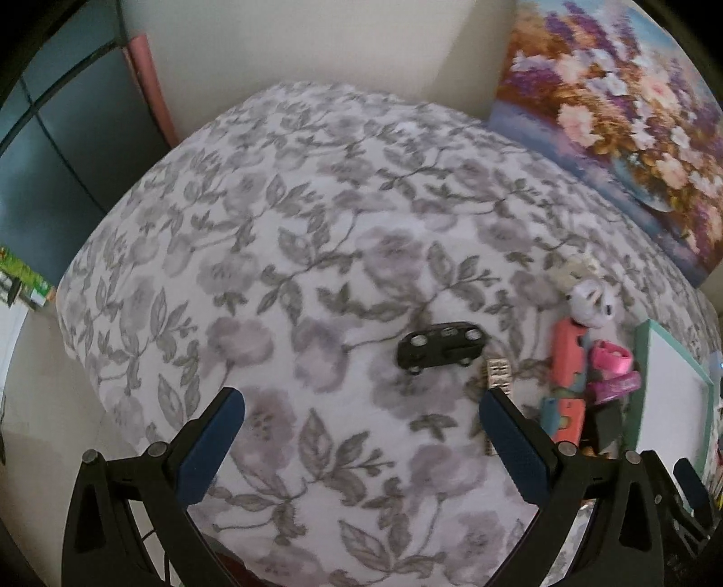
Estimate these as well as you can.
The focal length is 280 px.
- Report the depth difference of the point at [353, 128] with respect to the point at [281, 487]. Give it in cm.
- 19.0 centimeters.
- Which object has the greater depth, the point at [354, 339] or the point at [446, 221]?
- The point at [446, 221].
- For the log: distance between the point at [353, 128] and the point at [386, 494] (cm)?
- 47.4 centimeters.
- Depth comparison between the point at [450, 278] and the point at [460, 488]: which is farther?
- The point at [450, 278].
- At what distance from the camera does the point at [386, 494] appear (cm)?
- 18.0 centimeters.
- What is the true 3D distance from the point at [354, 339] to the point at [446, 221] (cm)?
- 16.6 centimeters.
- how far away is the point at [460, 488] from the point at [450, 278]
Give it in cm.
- 19.0 centimeters.
